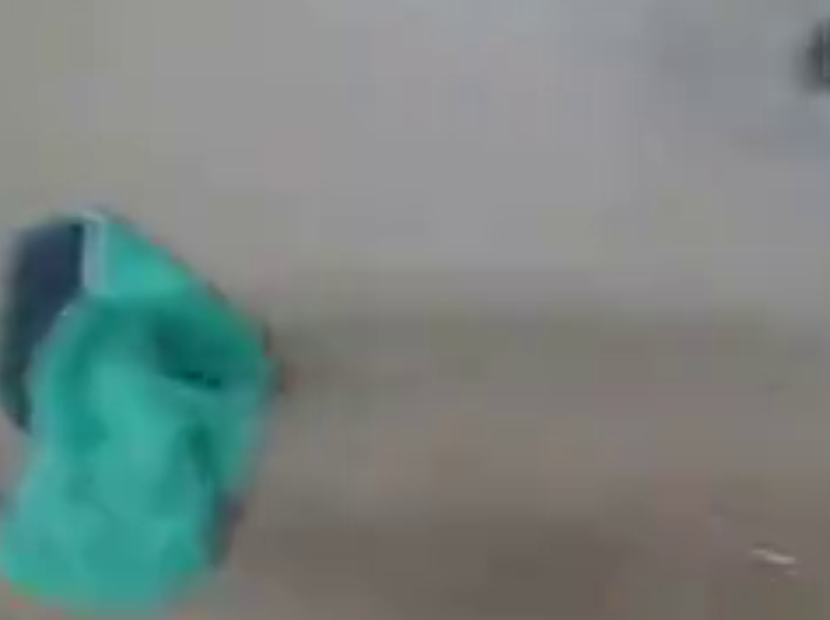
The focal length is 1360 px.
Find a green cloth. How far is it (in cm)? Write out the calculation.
Position in the image: (145, 376)
Opposite edges: (70, 604), (195, 273)
Apparent size = √((195 - 70)² + (604 - 273)²) = 354 px
Actual size ≈ 12.5 cm
Distance from the camera = focal length · actual size / apparent size = 1360 · 12.5 / 354 = 48.0 cm
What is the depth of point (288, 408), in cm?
49.6
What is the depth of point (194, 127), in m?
0.479
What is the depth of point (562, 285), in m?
0.482
